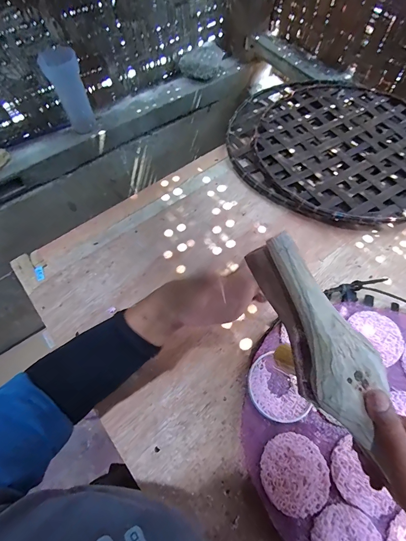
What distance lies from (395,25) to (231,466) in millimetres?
849

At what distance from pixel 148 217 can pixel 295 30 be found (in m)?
0.651

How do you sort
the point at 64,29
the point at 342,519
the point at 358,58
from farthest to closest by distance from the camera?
the point at 358,58, the point at 64,29, the point at 342,519

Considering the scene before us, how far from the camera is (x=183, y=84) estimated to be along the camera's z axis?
789mm

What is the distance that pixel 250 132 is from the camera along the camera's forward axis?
1.980ft

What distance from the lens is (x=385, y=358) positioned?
41.2 cm

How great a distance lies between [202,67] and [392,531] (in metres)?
0.943

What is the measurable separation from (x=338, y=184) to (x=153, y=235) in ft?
1.148

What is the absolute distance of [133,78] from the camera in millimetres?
767

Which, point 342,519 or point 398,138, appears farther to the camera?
point 398,138

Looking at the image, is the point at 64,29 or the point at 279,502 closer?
the point at 279,502

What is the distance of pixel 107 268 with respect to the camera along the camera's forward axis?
48.7cm

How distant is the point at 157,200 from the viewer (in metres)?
0.546

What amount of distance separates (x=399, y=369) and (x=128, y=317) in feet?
1.229

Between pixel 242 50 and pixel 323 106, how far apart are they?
0.361m

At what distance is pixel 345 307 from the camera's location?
0.449 meters

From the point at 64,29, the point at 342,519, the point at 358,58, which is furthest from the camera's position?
the point at 358,58

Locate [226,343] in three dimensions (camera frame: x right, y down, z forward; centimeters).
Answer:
(3.5, 10.9, 43.9)

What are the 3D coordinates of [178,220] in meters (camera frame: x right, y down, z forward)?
(-0.045, -0.090, 0.530)

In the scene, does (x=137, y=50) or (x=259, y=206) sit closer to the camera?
(x=259, y=206)

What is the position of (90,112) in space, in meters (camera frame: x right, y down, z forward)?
(-0.272, -0.381, 0.710)

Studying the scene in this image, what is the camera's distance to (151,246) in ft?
1.664

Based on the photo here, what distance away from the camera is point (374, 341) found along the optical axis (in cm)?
41.8
